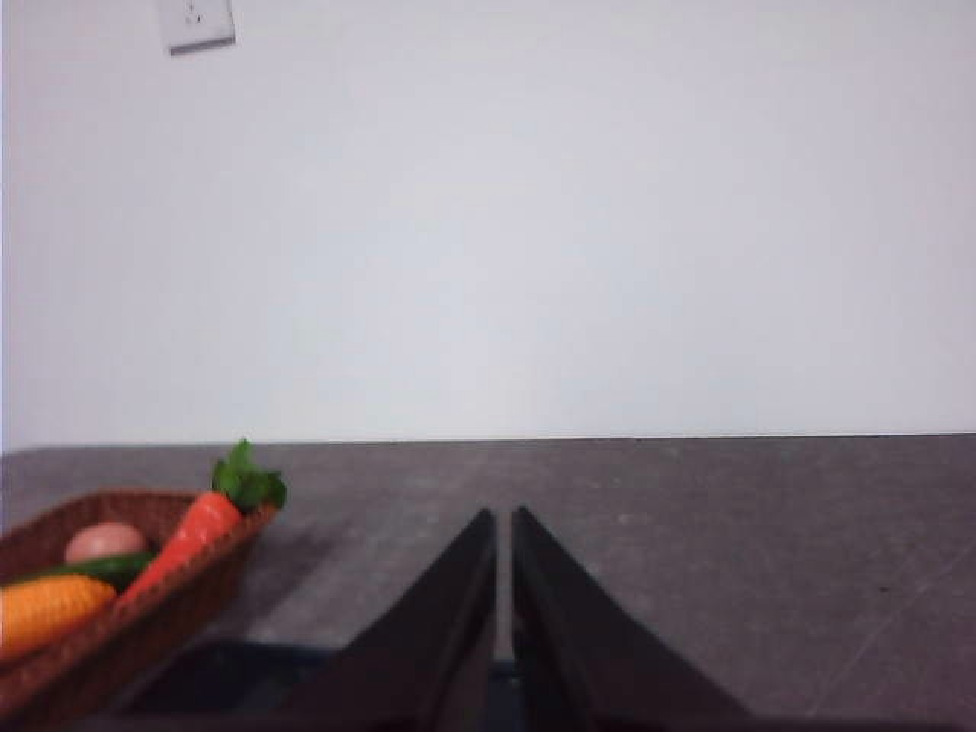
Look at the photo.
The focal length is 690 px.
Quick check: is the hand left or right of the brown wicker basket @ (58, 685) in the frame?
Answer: right
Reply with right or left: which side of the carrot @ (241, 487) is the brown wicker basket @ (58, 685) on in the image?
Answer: left
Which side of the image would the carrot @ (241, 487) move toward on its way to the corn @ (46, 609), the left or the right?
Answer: left
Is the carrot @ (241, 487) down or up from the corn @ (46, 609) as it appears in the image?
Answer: up
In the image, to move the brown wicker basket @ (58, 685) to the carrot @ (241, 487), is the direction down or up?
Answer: up
